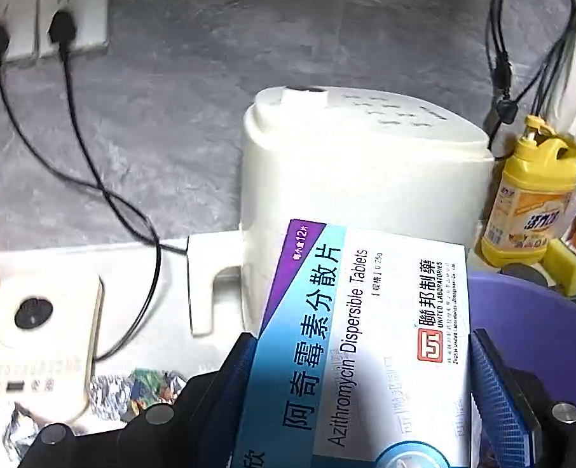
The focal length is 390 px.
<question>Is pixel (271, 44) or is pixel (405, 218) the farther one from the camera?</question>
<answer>pixel (271, 44)</answer>
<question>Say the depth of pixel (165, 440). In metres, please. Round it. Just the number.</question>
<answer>0.07</answer>
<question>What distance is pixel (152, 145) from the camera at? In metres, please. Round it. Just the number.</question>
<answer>0.44</answer>
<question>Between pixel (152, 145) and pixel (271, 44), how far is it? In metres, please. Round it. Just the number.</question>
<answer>0.18</answer>
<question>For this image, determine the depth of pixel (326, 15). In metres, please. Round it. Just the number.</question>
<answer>0.40</answer>
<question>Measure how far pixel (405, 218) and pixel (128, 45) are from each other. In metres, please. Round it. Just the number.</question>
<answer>0.34</answer>
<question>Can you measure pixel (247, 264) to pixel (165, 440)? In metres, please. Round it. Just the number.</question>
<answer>0.28</answer>
